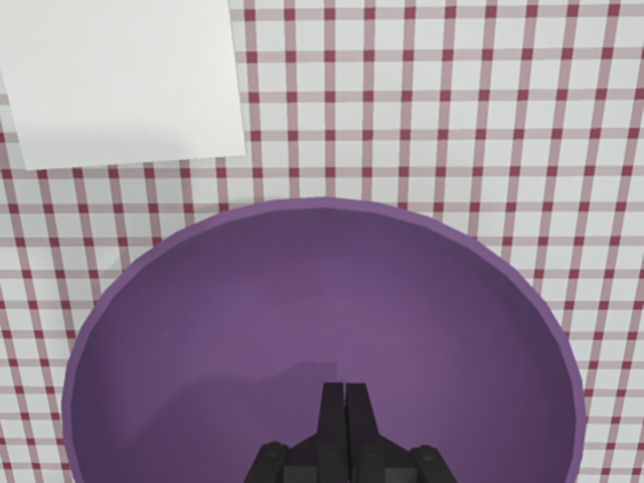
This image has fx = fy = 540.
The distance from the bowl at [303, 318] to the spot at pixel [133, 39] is 11.0 cm.
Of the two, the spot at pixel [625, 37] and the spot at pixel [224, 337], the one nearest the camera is the spot at pixel [625, 37].
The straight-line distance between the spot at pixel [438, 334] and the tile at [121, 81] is 14.0 cm.
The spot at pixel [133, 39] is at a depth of 17.1 cm.
